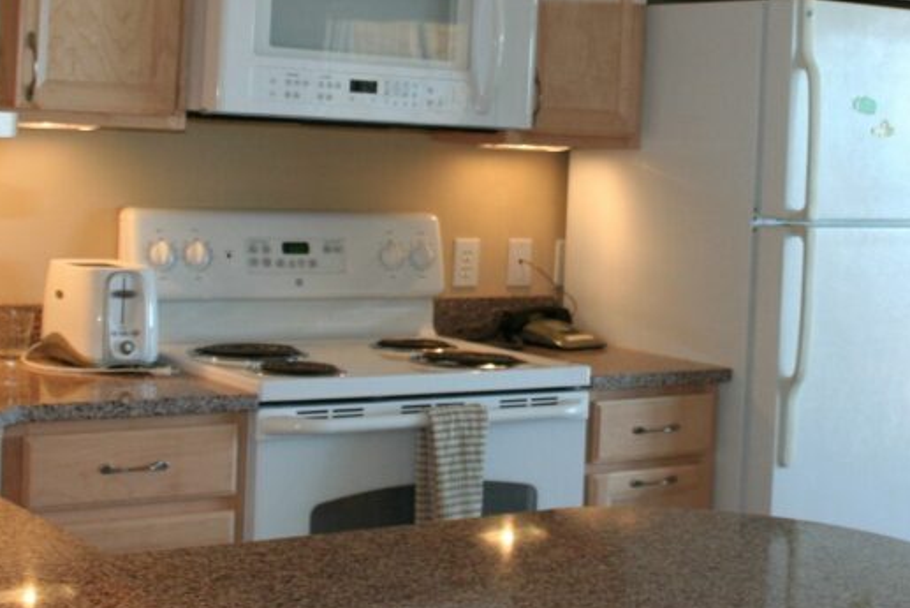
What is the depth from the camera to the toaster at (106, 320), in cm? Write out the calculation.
Edges: (40, 315), (157, 315)
Actual size across the line of sight: about 22.1 cm
Size in pixels = 157 - 40 = 117 px
Focal length: about 1720 px
Distance = focal length * actual size / size in pixels = 1720 * 22.1 / 117 = 324.9 cm
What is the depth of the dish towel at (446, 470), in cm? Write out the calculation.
Edges: (454, 403), (447, 521)
Actual size across the line of sight: about 22.3 cm
Size in pixels = sqrt((454 - 447)^2 + (521 - 403)^2) = 118 px
Distance = focal length * actual size / size in pixels = 1720 * 22.3 / 118 = 325.1 cm
